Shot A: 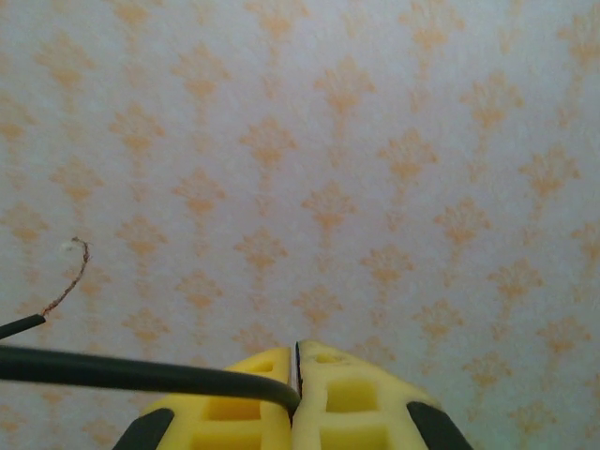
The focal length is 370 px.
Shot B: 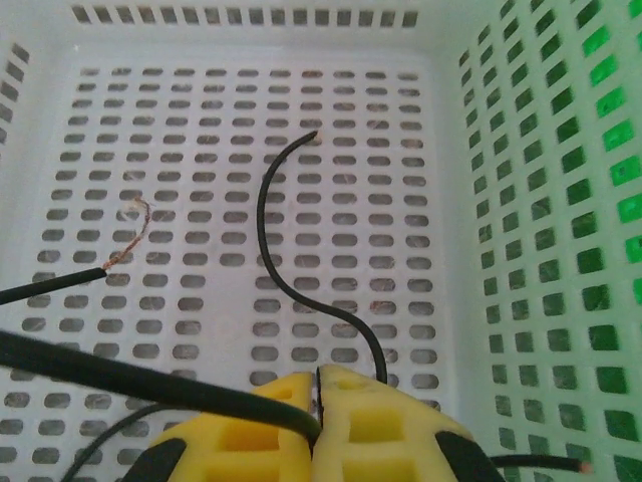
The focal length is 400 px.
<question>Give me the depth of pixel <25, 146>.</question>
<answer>About 0.175 m from the camera.</answer>
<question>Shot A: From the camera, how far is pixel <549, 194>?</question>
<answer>Depth: 0.374 m.</answer>
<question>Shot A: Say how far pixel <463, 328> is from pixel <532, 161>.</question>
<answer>Looks like 0.200 m.</answer>
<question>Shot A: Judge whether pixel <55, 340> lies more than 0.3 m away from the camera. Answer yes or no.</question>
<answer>Yes.</answer>
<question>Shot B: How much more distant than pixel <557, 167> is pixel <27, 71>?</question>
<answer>By about 0.058 m.</answer>
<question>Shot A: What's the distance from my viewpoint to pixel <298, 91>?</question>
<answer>Roughly 0.365 m from the viewpoint.</answer>
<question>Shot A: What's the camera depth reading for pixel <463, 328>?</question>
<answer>Estimated at 0.431 m.</answer>
